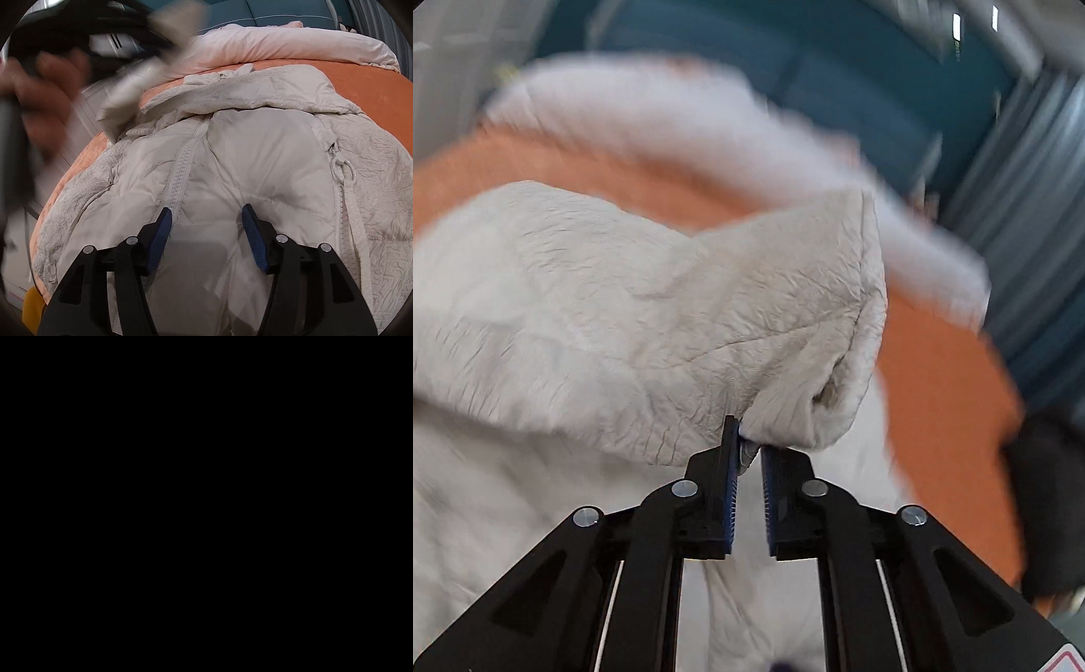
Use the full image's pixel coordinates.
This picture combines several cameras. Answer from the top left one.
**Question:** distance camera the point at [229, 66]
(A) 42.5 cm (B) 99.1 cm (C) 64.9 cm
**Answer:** C

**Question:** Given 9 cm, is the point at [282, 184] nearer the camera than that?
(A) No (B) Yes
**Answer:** A

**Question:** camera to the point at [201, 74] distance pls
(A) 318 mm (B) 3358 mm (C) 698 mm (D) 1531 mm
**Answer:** C

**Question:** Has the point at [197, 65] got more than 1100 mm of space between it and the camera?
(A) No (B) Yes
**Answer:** A

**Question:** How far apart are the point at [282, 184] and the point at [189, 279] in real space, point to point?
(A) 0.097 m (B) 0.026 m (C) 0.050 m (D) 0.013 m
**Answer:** A

